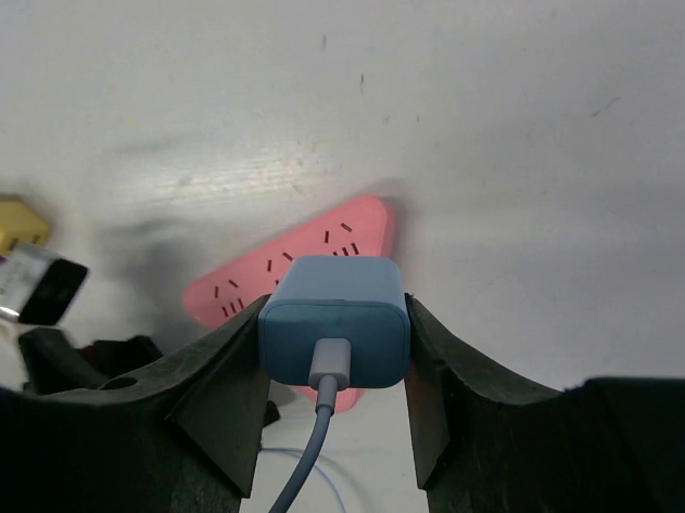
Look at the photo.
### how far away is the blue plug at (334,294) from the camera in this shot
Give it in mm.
Around 121 millimeters.

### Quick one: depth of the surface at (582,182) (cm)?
That's 26.1 centimeters.

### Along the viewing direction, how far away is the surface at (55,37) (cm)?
It's roughly 30.8 centimeters from the lens.

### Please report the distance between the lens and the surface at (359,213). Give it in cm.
Depth: 25.7 centimeters.

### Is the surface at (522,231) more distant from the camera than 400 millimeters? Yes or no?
No

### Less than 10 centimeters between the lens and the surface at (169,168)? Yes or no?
No

